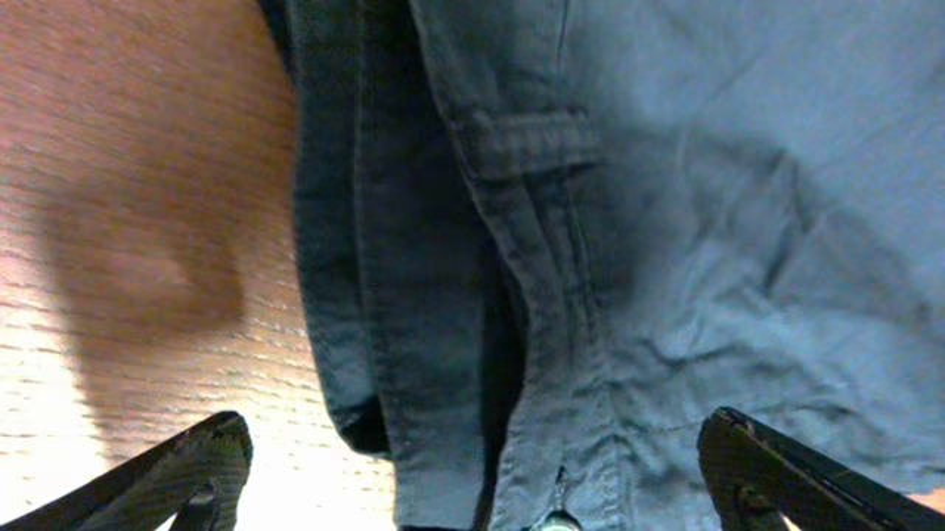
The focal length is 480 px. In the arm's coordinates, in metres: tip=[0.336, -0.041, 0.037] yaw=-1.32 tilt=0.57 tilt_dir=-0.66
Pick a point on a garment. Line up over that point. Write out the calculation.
Garment: at (622, 183)
Spot straight below the gripper: (404, 372)
Error right in the image ≈ 0.077 m
Error up in the image ≈ 0.054 m
Image right, in the arm's axes = (cos(yaw), sin(yaw)) = (cos(-1.32), sin(-1.32)) = (0.248, -0.969)
Image up, in the arm's axes = (-sin(yaw), cos(yaw)) = (0.969, 0.248)
Move = error right × image right + error up × image up = 0.077 × (0.248, -0.969) + 0.054 × (0.969, 0.248) = (0.071, -0.061) m
New position = tip + move = (0.336, -0.041) + (0.071, -0.061) = (0.407, -0.102) m
Distance to move = √(0.071² + (-0.061)²) = 0.094 m
Already lined up (within 0.02 m)? 0.094 ≥ 0.02, so no
